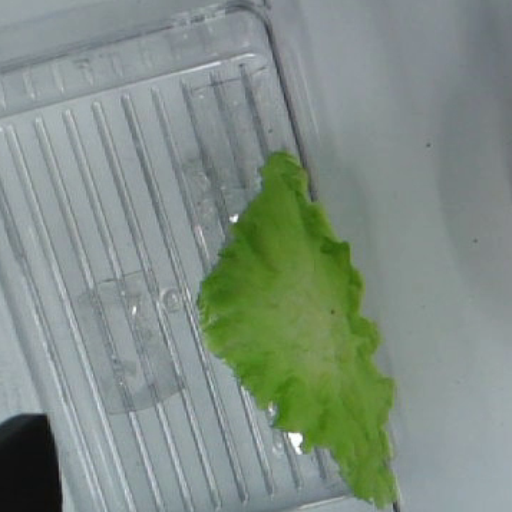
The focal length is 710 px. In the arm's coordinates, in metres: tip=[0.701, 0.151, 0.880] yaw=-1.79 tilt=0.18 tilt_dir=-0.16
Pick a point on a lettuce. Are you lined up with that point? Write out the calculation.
Lettuce: at (280, 294)
Where the gripper would land: (337, 310)
Gap right in the picture ≈ -0.020 m
Gap up in the picture ≈ 0.000 m
Picture right, in the arm's axes = (cos(yaw), sin(yaw)) = (cos(-1.79), sin(-1.79)) = (-0.217, -0.976)
Picture up, in the arm's axes = (-sin(yaw), cos(yaw)) = (0.976, -0.217)
Move = gap right × picture right + gap up × picture up = -0.020 × (-0.217, -0.976) + 0.000 × (0.976, -0.217) = (0.004, 0.020) m
New position = tip + move = (0.701, 0.151) + (0.004, 0.020) = (0.705, 0.171) m
Distance to move = √(0.004² + 0.020²) = 0.02040 m
Lined up (within 0.02 m)? 0.02040 ≥ 0.02, so no
